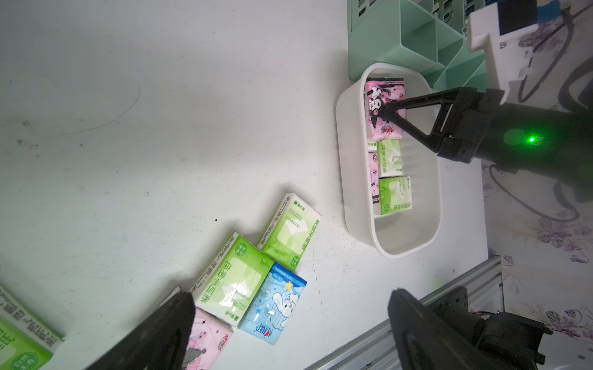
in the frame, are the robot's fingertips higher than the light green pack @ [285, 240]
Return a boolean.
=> False.
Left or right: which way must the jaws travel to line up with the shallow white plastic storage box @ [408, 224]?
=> For the shallow white plastic storage box @ [408, 224], it's right.
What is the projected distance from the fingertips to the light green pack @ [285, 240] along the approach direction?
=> That'd be 12.5 cm.
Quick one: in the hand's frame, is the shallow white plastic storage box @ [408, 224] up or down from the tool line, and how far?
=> The up/down offset of the shallow white plastic storage box @ [408, 224] from the tool axis, in gripper coordinates, is 12.7 cm down.
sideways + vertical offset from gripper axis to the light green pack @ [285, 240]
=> To line the gripper up with the light green pack @ [285, 240] in its own frame, it should move 0.9 cm left and 7.8 cm down.
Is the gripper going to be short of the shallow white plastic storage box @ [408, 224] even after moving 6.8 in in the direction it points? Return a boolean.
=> true
